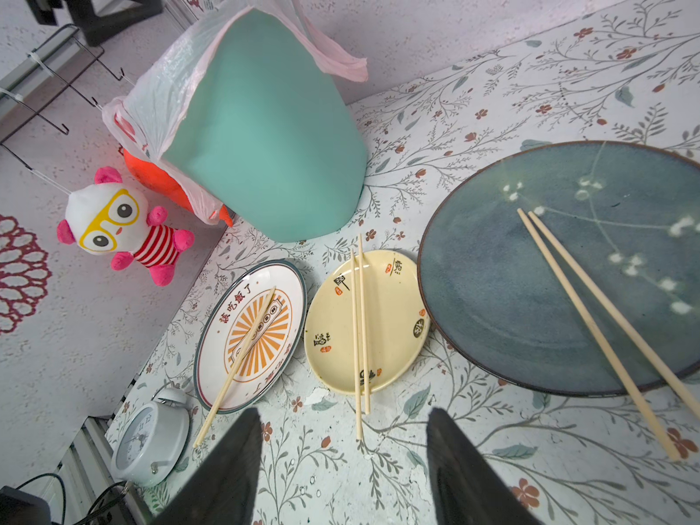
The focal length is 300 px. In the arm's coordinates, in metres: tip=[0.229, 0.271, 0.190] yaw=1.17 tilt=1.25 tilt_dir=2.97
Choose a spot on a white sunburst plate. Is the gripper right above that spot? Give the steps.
White sunburst plate: pixel (240, 305)
Going straight down, the gripper lands at: (488, 486)
Error right in the picture: about -0.300 m
Error up in the picture: about 0.227 m
Picture right, in the arm's axes = (cos(yaw), sin(yaw)) = (cos(1.17), sin(1.17)) = (0.390, 0.921)
Picture up, in the arm's axes = (-sin(yaw), cos(yaw)) = (-0.921, 0.390)
Move = error right * picture right + error up * picture up = -0.300 * (0.390, 0.921) + 0.227 * (-0.921, 0.390) = (-0.326, -0.188) m
New position = tip + move = (0.229, 0.271) + (-0.326, -0.188) = (-0.097, 0.083) m
Length of the move = sqrt((-0.326)^2 + (-0.188)^2) = 0.376 m
Lined up (within 0.02 m)? 0.376 >= 0.02, so no
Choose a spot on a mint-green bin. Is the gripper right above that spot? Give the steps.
Mint-green bin: pixel (269, 145)
Going straight down, the gripper lands at: (488, 486)
Error right in the picture: about -0.106 m
Error up in the picture: about 0.272 m
Picture right, in the arm's axes = (cos(yaw), sin(yaw)) = (cos(1.17), sin(1.17)) = (0.390, 0.921)
Picture up, in the arm's axes = (-sin(yaw), cos(yaw)) = (-0.921, 0.390)
Move = error right * picture right + error up * picture up = -0.106 * (0.390, 0.921) + 0.272 * (-0.921, 0.390) = (-0.292, 0.008) m
New position = tip + move = (0.229, 0.271) + (-0.292, 0.008) = (-0.063, 0.279) m
Length of the move = sqrt((-0.292)^2 + 0.008^2) = 0.292 m
Lined up (within 0.02 m)? 0.292 >= 0.02, so no
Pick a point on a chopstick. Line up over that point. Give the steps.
Chopstick: pixel (665, 441)
Going straight down, the gripper lands at: (488, 486)
Error right in the picture: about 0.099 m
Error up in the picture: about 0.010 m
Picture right, in the arm's axes = (cos(yaw), sin(yaw)) = (cos(1.17), sin(1.17)) = (0.390, 0.921)
Picture up, in the arm's axes = (-sin(yaw), cos(yaw)) = (-0.921, 0.390)
Move = error right * picture right + error up * picture up = 0.099 * (0.390, 0.921) + 0.010 * (-0.921, 0.390) = (0.029, 0.095) m
New position = tip + move = (0.229, 0.271) + (0.029, 0.095) = (0.258, 0.366) m
Length of the move = sqrt(0.029^2 + 0.095^2) = 0.099 m
Already lined up (within 0.02 m)? 0.099 >= 0.02, so no
